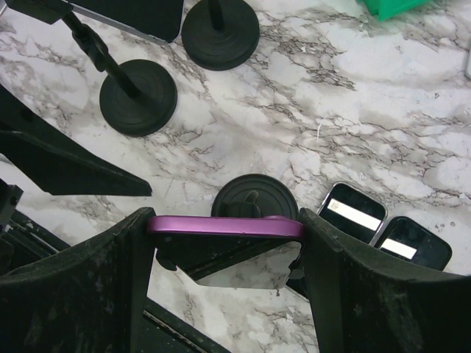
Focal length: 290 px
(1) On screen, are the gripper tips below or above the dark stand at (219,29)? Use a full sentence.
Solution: The gripper tips appear below the dark stand at (219,29) in the image.
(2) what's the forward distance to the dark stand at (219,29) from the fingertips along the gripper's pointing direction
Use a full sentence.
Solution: The fingertips would draw even with the dark stand at (219,29) after a forward move of 33.1cm.
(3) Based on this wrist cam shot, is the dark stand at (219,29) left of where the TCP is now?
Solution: yep
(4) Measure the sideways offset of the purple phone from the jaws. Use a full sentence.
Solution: For the fingers to line up with the purple phone, the hand should shift 0.5cm to the right.
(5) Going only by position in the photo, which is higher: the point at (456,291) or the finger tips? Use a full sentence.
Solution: In the photo, the finger tips appear higher than the point at (456,291).
